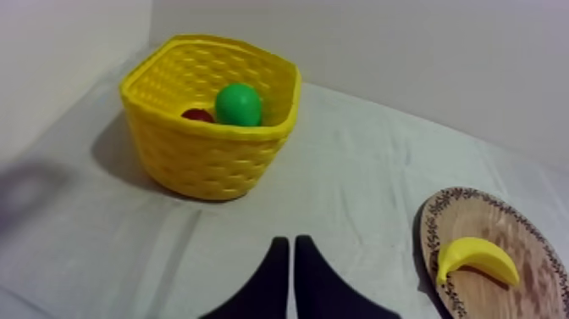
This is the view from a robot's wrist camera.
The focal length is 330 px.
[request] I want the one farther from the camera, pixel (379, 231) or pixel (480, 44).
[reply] That would be pixel (480, 44).
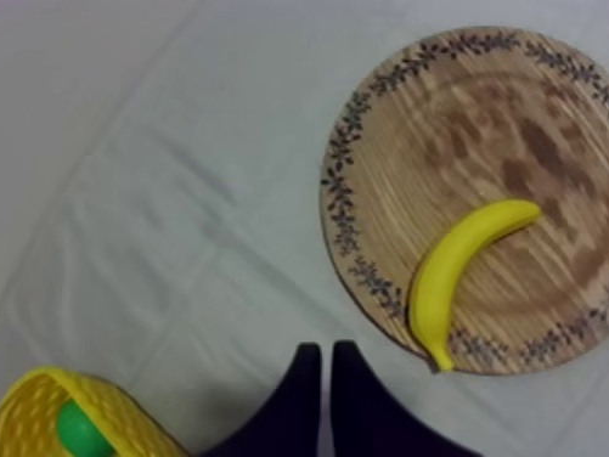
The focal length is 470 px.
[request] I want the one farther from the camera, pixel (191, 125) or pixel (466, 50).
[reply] That would be pixel (191, 125).
